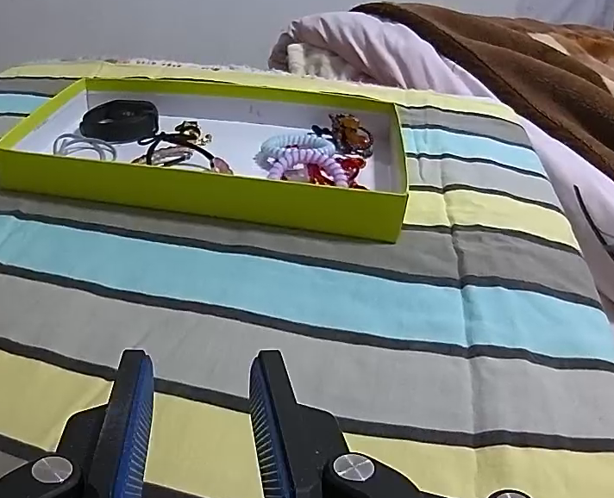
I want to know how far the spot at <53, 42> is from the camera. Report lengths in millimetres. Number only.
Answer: 1218
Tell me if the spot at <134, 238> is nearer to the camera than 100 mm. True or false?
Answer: false
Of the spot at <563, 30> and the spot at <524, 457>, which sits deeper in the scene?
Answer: spot at <563, 30>
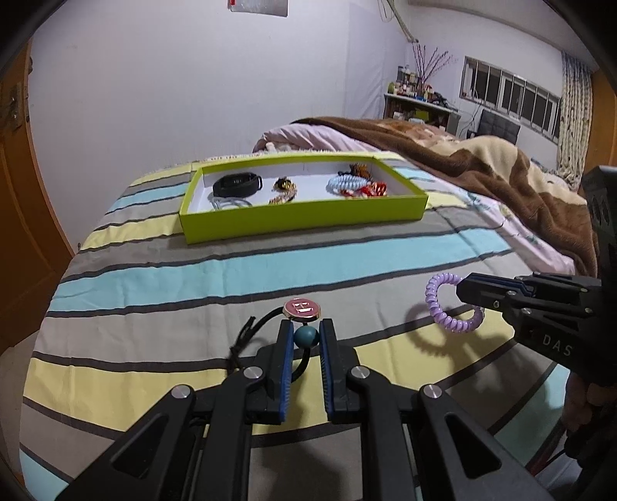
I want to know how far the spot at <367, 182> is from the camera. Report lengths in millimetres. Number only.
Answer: 318
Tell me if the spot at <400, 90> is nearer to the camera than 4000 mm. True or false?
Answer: true
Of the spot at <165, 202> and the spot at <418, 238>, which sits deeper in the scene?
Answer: spot at <165, 202>
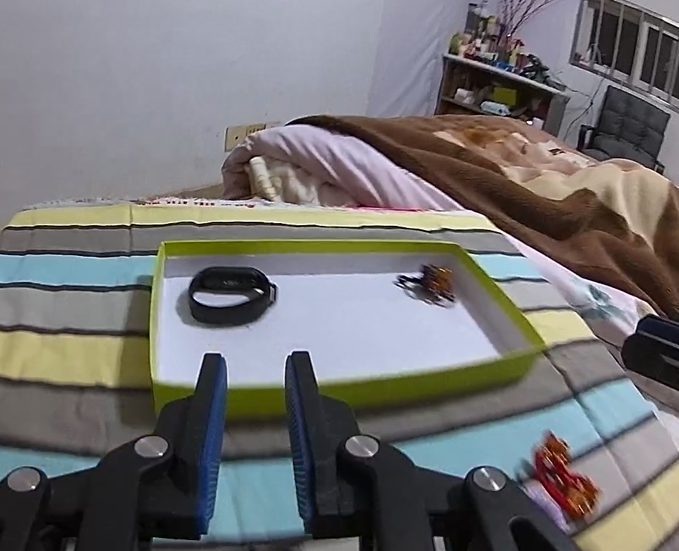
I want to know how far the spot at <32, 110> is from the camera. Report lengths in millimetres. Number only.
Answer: 859
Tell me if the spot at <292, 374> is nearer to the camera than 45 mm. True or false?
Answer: false
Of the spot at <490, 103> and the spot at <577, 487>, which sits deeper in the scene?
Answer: spot at <490, 103>
